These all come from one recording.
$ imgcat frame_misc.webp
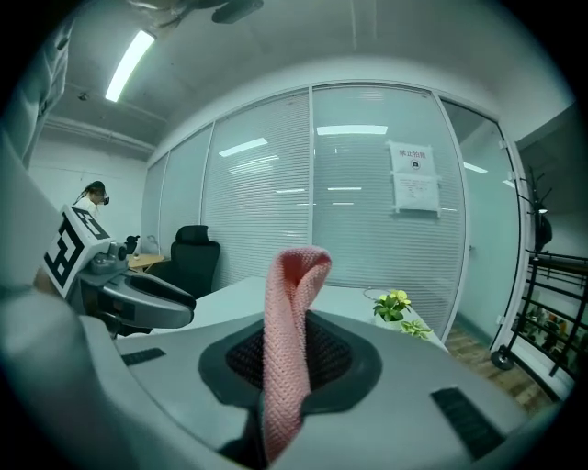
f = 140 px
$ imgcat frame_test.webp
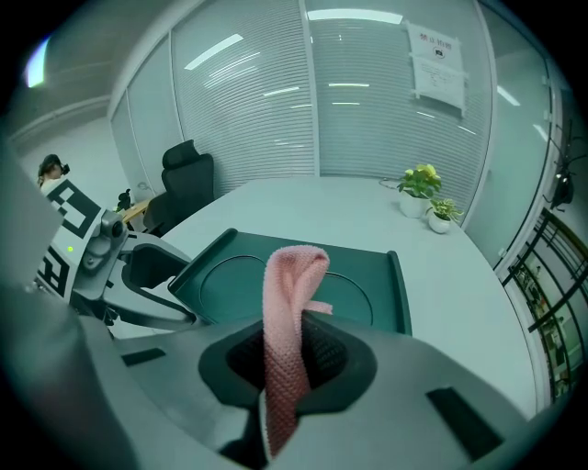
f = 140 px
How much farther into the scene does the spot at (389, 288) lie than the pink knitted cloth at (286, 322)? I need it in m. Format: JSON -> {"answer_m": 0.040}
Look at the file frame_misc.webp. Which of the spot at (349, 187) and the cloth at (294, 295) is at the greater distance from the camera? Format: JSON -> {"answer": "spot at (349, 187)"}
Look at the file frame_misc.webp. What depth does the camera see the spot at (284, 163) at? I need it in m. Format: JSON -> {"answer_m": 0.917}
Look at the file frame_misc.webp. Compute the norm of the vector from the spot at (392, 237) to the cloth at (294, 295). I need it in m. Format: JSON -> {"answer_m": 0.867}
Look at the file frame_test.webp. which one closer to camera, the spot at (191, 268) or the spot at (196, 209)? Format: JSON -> {"answer": "spot at (191, 268)"}
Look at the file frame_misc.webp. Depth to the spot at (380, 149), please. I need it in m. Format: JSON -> {"answer_m": 0.718}
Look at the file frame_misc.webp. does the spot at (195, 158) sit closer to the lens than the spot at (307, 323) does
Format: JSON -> {"answer": false}
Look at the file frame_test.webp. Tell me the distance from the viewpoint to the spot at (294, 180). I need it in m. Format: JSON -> {"answer_m": 0.741}
